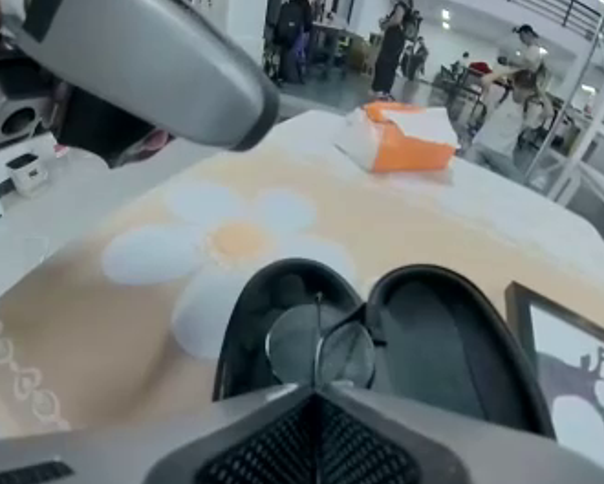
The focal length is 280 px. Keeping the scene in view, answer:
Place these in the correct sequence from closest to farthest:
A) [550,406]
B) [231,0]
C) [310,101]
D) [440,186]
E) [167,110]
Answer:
[167,110], [550,406], [440,186], [231,0], [310,101]

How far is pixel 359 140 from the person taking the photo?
1.117ft

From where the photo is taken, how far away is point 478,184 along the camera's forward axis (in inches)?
15.06

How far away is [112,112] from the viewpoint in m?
0.106

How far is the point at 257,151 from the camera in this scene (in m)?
0.338

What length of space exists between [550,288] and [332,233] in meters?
0.237

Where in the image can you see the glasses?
(323, 349)

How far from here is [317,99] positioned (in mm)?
2759

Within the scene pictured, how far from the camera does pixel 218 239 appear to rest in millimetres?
210

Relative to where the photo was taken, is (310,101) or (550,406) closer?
(550,406)

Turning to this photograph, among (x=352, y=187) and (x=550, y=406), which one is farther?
(x=352, y=187)

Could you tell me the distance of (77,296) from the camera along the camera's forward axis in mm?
152

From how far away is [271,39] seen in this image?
2.670 meters

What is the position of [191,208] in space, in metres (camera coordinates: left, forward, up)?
(0.097, 0.233, 0.030)

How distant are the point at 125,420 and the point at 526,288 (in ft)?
0.955

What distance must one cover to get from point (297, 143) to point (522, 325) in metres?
0.335

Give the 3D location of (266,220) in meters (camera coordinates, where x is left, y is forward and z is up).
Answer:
(0.031, 0.234, 0.018)

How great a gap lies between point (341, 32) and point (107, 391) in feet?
14.013
